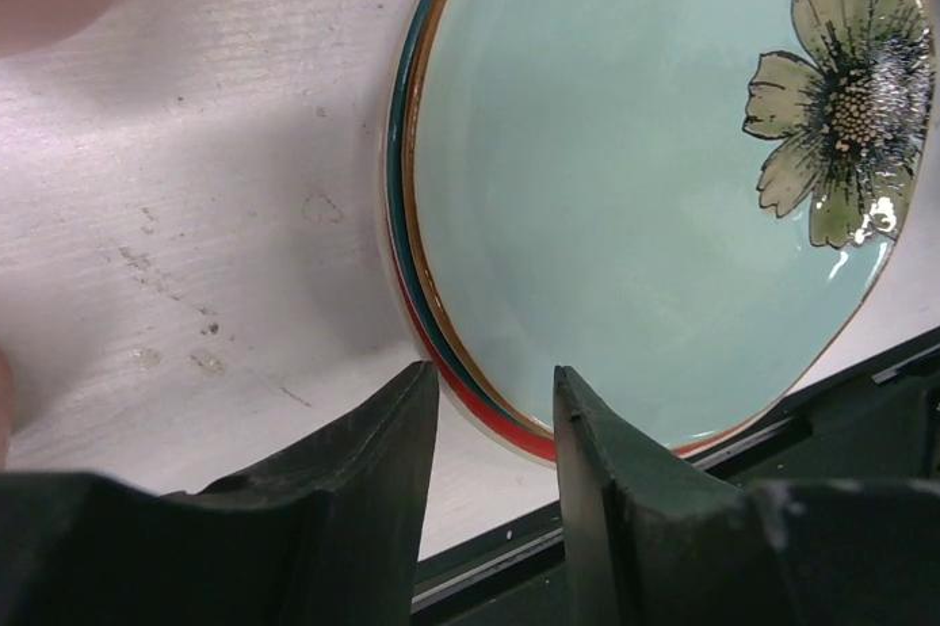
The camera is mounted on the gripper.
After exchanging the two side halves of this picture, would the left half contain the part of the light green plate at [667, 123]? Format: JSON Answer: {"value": "yes"}
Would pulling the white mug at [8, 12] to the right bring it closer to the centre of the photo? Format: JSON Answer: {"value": "yes"}
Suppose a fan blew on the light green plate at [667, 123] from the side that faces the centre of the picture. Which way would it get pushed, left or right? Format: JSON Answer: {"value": "right"}
